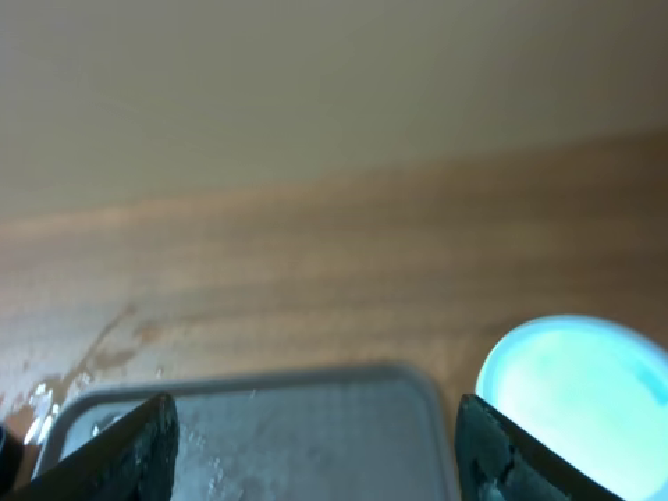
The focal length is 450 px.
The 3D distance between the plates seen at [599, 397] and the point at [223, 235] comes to 47.9 centimetres.
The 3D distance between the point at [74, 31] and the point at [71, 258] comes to 31.1 centimetres.
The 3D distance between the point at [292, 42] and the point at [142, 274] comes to 35.6 centimetres.
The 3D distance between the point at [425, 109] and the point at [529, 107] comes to 14.3 centimetres.
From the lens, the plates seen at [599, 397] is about 43.4 centimetres away.
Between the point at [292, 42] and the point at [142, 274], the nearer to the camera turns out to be the point at [292, 42].
